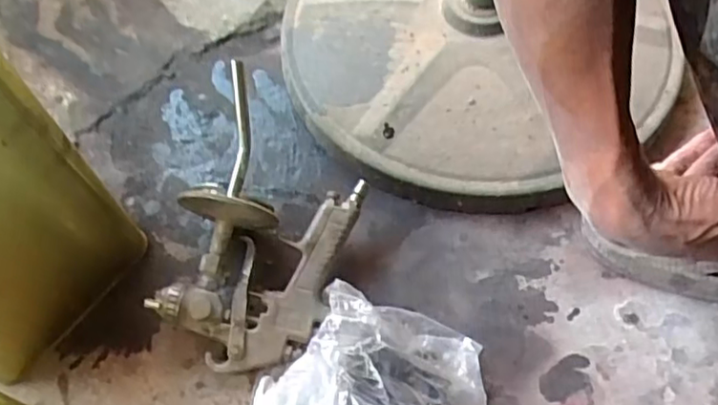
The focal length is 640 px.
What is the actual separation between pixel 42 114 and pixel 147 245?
0.597ft

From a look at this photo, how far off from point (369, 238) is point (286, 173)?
113 millimetres

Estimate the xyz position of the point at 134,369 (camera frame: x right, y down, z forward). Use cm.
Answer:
(-18.9, 14.0, 53.6)

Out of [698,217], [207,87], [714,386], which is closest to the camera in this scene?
[698,217]

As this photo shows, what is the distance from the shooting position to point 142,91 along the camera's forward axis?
2.339 feet

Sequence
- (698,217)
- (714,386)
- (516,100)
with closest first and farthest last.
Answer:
(698,217), (714,386), (516,100)

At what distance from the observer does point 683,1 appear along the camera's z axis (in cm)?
32.8

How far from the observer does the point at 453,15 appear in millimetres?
656

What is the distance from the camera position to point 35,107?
1.365 feet

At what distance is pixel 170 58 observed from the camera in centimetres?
73.8

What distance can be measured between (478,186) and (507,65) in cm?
13.2

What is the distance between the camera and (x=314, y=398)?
410 millimetres

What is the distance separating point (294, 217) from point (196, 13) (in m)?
0.33

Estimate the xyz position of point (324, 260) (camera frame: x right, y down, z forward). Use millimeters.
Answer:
(-30, 49, 543)

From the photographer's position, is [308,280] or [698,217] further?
[308,280]

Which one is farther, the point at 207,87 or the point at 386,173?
the point at 207,87

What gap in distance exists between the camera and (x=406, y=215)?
59.5 cm

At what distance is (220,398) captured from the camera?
0.52 m

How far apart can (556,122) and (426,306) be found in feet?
0.77

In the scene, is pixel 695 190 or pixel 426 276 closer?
pixel 695 190

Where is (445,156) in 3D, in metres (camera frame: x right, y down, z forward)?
(0.081, -0.043, 0.595)

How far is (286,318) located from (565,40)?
1.046 ft

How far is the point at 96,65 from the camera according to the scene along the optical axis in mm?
731
